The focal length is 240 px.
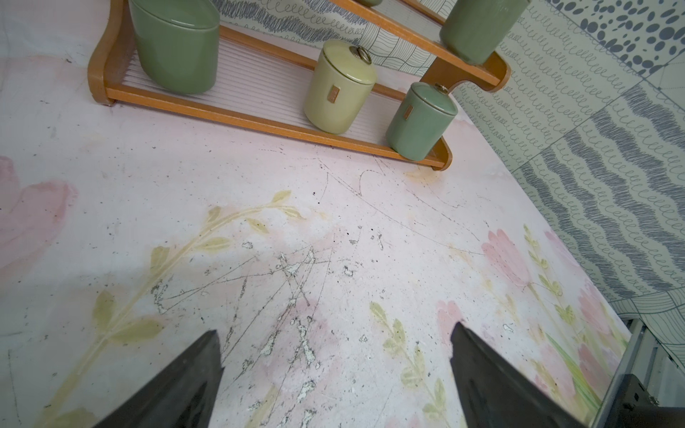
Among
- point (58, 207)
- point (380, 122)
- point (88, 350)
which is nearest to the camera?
point (88, 350)

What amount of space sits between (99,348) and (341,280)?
19.3 cm

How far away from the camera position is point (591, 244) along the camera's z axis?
22.52 inches

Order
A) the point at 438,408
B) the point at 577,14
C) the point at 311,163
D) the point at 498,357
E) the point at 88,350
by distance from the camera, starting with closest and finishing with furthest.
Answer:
1. the point at 498,357
2. the point at 88,350
3. the point at 438,408
4. the point at 311,163
5. the point at 577,14

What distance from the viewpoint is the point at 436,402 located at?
24.1 centimetres

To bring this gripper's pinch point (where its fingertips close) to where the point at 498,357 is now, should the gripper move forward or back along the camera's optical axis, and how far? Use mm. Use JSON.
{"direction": "back", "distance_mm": 18}

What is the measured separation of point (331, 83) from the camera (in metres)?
0.299

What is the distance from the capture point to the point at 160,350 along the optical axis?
0.173 meters

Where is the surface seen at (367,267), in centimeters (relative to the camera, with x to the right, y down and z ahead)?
(3.5, 6.6, 28.6)

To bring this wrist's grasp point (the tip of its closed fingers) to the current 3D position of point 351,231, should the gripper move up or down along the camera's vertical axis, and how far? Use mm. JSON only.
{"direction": "up", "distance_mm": 23}

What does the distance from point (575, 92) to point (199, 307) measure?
2.749ft

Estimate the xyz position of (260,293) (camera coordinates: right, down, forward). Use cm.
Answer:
(-7.1, 7.3, 22.1)

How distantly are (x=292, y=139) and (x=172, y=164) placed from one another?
0.485 feet

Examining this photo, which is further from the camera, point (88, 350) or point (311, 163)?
point (311, 163)

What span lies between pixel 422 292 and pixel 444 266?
0.063 meters

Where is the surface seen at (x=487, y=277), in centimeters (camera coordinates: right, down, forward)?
(23.1, 10.1, 37.2)

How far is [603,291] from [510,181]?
1.035ft

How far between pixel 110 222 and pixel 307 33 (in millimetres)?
489

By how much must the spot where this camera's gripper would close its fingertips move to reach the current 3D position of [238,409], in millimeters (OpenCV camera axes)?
(-73, 87, 80)

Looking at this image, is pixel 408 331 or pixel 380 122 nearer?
pixel 408 331

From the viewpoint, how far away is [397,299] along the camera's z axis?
281mm

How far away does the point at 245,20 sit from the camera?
0.448 m

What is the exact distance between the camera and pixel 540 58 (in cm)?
61.3

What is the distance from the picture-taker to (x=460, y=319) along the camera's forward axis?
30.7 centimetres

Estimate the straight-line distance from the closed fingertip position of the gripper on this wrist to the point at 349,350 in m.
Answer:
0.155

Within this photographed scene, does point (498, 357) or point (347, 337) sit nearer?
point (498, 357)

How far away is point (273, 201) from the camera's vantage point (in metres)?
0.275
